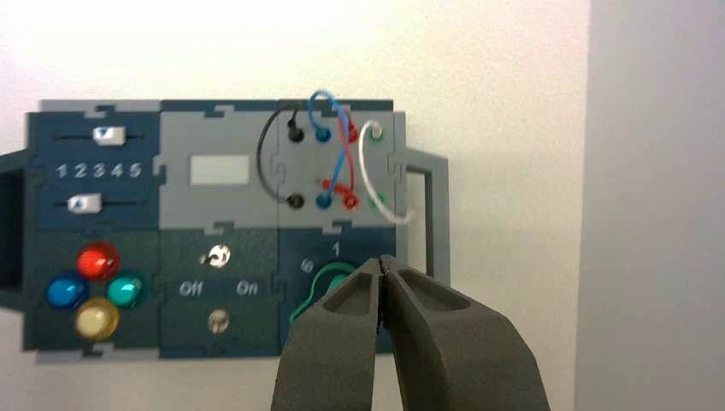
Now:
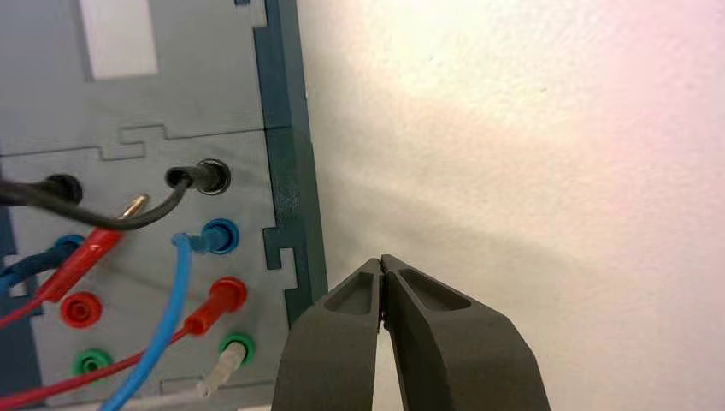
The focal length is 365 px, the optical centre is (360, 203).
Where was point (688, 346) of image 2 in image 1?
[479, 201]
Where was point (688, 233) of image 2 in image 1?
[450, 137]
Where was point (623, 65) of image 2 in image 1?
[373, 62]
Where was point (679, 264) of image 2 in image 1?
[453, 156]
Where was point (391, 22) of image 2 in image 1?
[239, 86]
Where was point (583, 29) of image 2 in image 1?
[344, 51]
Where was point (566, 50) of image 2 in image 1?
[339, 65]
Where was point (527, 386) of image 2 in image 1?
on the gripper
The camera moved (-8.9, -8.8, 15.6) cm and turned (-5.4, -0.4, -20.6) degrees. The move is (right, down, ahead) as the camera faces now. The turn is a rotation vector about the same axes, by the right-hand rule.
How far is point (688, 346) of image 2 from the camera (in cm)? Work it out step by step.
Same point in image 1: (479, 201)
Lens distortion: small
Without the rotation = (479, 201) rotated by (5.4, 0.4, 20.6) degrees = (481, 210)
Parallax in x = 481 - 688 = -207 px
Pixels from centre = 481 - 360 = 121 px
Depth = (focal length * move right - pixels from centre * move ahead) / parallax = (365 * (-8.9) - 121 * 15.6) / (-207) = (-3248.5 - 1887.6) / (-207) = -5136.1 / (-207) = 24.8 cm
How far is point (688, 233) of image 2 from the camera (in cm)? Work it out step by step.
Same point in image 1: (450, 137)
Lens distortion: small
Without the rotation = (450, 137) rotated by (5.4, 0.4, 20.6) degrees = (478, 139)
Parallax in x = 478 - 688 = -210 px
Pixels from centre = 478 - 360 = 118 px
Depth = (focal length * move right - pixels from centre * move ahead) / parallax = (365 * (-8.9) - 118 * 15.6) / (-210) = (-3248.5 - 1840.8) / (-210) = -5089.3 / (-210) = 24.2 cm
